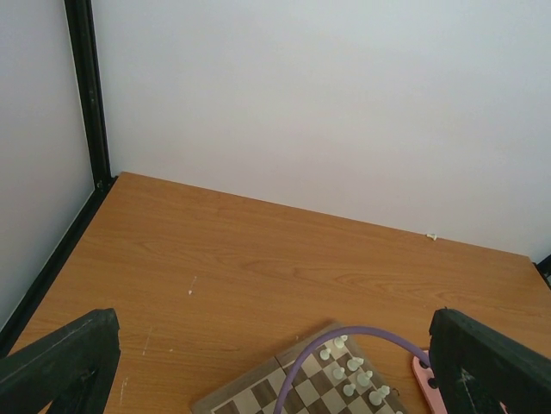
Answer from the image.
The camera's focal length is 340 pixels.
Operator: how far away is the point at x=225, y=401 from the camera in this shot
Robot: Maybe 46.7 cm.
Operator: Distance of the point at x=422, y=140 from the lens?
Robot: 70.0 cm or so.
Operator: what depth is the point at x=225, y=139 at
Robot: Looks like 71.6 cm.
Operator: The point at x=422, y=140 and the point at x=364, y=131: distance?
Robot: Somewhere around 12.5 cm.
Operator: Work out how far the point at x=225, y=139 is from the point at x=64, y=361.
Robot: Around 67.2 cm, point to point.
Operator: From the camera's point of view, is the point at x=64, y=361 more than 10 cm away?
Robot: No.
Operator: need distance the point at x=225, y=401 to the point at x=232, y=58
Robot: About 55.5 cm, straight-line.
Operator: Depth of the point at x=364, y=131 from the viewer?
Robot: Around 69.2 cm.
